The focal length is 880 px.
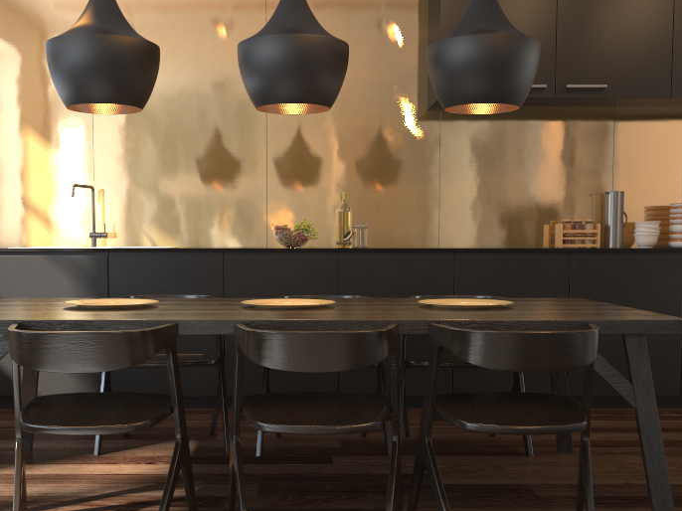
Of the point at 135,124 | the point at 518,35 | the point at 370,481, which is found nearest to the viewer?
the point at 518,35

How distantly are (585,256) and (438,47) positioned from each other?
81.1 inches

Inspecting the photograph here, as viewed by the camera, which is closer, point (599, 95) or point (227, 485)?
point (227, 485)

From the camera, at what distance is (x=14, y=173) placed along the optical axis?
5.40m

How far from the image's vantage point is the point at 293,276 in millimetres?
4789

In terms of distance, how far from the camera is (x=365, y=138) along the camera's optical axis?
5.50 m

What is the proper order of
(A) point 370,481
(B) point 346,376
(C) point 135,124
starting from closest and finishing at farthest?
1. (A) point 370,481
2. (B) point 346,376
3. (C) point 135,124

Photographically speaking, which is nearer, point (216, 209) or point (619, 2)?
point (619, 2)

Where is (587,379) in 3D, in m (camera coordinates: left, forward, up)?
(-0.76, 2.75, -0.39)

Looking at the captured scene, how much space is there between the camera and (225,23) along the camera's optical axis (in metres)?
5.45

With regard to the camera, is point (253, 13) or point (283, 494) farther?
point (253, 13)

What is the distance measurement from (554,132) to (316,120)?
1.47 metres

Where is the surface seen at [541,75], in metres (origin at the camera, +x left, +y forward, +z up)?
(-1.12, 5.06, 1.01)

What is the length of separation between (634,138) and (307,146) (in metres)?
2.02

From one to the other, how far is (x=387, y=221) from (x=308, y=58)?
98.0 inches

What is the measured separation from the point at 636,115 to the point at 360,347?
374 centimetres

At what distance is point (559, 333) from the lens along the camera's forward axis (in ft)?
8.13

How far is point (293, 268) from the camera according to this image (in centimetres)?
479

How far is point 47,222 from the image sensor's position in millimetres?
5419

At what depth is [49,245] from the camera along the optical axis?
542 cm

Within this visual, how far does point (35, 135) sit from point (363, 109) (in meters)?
2.03

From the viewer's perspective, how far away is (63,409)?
2.69 metres

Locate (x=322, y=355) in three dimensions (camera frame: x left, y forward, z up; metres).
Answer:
(0.05, 2.46, -0.28)
